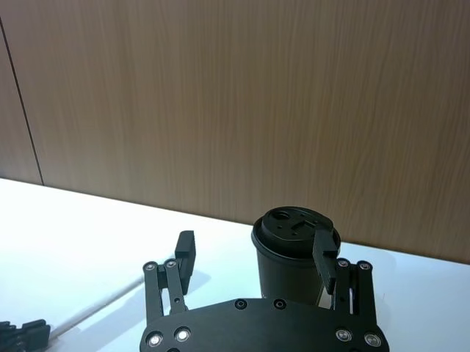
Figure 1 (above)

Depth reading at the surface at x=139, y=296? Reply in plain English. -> I'd estimate 345 mm.
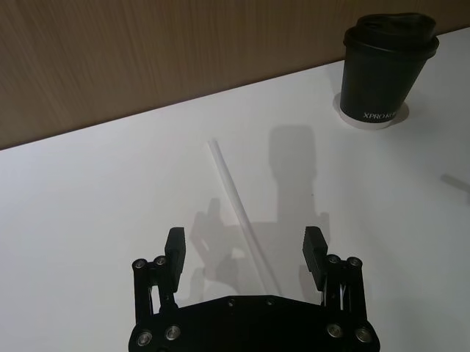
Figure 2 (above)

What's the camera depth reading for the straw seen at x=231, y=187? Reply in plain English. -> That's 284 mm.
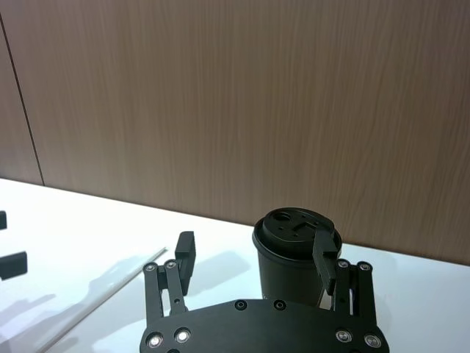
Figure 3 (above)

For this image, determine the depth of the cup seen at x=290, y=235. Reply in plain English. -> 277 mm, roughly.
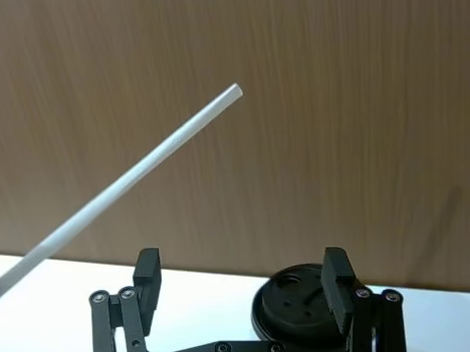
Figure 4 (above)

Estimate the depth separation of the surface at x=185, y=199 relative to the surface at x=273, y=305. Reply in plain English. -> Depth difference is 196 mm.
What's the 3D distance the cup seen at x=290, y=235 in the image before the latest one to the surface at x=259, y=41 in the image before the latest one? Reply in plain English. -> Around 263 mm.
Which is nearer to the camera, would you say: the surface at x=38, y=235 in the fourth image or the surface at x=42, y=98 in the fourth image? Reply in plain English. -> Should be the surface at x=42, y=98 in the fourth image.
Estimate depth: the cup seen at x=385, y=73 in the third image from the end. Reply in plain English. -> Estimated at 279 mm.
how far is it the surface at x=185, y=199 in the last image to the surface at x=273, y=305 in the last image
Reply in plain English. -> ~224 mm
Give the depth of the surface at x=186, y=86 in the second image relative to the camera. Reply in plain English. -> Approximately 395 mm.
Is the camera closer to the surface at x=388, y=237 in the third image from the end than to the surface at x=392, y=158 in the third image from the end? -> yep
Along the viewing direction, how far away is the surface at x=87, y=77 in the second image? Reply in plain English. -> Maybe 333 mm.
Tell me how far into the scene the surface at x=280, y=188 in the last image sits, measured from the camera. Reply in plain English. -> Depth: 435 mm.
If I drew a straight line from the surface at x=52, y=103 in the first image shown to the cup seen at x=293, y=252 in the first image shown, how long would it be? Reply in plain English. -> Looks like 524 mm.
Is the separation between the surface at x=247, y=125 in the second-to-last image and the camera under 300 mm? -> nope
